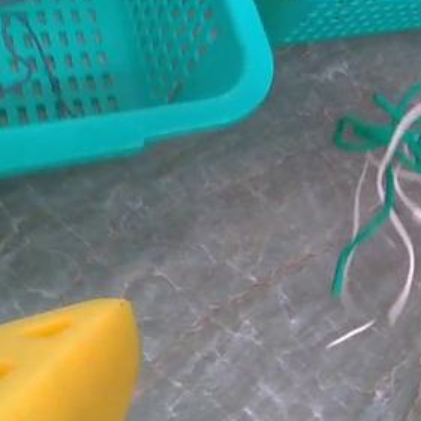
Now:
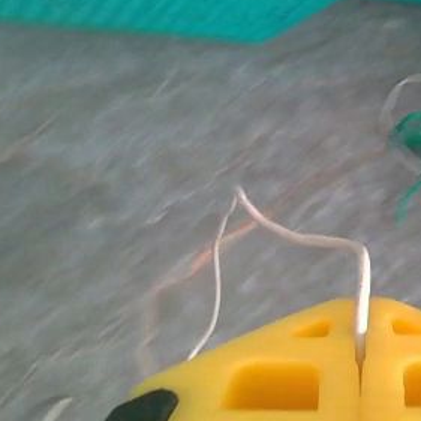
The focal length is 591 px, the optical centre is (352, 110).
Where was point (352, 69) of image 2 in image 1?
[271, 152]
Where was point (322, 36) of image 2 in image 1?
hidden
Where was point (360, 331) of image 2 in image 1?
on the gripper
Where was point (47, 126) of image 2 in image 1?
out of view
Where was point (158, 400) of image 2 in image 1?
on the gripper
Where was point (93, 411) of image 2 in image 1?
out of view
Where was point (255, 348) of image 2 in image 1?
on the gripper
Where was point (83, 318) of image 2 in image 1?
out of view
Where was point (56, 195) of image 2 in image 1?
out of view
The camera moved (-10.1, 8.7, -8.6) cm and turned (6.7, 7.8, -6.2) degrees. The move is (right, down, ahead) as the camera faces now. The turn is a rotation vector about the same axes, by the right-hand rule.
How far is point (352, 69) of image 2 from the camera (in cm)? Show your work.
Same point in image 1: (271, 152)
Lens distortion: small
With the camera's turn undone = (271, 152) rotated by (-6.7, -7.8, 6.2) degrees = (177, 211)
Disparity in x = 177 − 352 = -175 px
Pixels from centre = 177 − 352 = -175 px
Depth = (focal length × move right − pixels from centre × move ahead) / disparity = (591 × (-10.1) − (-175) × (-8.6)) / (-175) = (-5969.1 − 1505) / (-175) = -7474.1 / (-175) = 42.7 cm
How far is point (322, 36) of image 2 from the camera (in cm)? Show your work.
Same point in image 1: hidden, so can't triangulate
Depth by eye ≈ 42.7 cm
